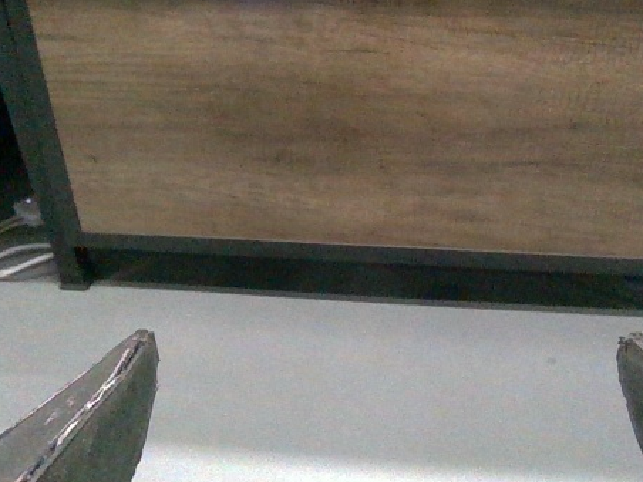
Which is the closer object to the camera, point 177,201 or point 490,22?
point 490,22

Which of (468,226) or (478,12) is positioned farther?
(468,226)

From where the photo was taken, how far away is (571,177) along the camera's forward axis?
0.751m

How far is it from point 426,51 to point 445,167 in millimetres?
159

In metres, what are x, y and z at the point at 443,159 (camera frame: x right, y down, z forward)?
(0.164, -0.109, 0.757)

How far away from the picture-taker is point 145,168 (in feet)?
2.682

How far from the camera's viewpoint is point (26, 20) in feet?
2.339

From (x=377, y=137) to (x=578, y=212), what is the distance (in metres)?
0.297

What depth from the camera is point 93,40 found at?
72.1 cm

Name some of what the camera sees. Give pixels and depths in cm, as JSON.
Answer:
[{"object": "wood-look panel", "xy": [408, 100], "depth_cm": 71.8}]

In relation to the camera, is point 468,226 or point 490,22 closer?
point 490,22

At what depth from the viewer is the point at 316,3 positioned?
2.181ft

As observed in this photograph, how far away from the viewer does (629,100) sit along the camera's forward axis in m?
0.688

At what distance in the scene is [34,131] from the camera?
0.797 m

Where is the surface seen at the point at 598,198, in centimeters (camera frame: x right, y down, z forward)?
(38.0, -5.9, 76.3)

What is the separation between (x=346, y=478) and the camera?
26.14 inches

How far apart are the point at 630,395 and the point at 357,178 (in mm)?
700

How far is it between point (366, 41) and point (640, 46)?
1.074ft
